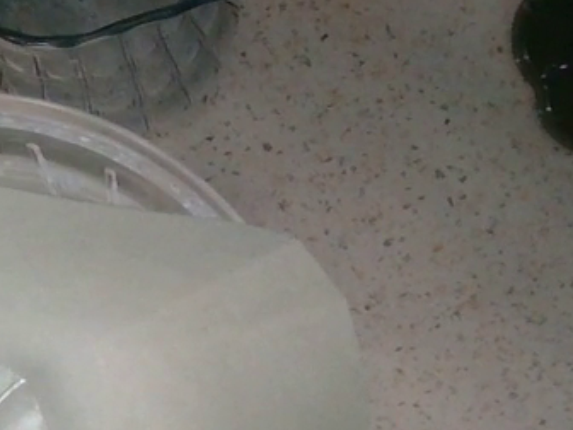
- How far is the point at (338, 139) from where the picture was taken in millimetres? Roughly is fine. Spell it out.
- two hundred seventy-seven millimetres
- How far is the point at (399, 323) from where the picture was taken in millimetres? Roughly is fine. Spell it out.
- two hundred eighty-two millimetres
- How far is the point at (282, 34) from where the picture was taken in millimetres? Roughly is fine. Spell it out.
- two hundred seventy-three millimetres
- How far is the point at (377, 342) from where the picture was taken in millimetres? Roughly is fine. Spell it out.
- two hundred eighty millimetres
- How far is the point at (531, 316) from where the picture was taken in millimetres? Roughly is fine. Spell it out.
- two hundred ninety-one millimetres
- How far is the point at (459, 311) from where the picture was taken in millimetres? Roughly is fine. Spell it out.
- two hundred eighty-six millimetres
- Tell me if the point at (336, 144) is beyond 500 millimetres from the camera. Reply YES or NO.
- NO
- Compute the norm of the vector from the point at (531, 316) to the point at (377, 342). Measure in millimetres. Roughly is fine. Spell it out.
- sixty-five millimetres
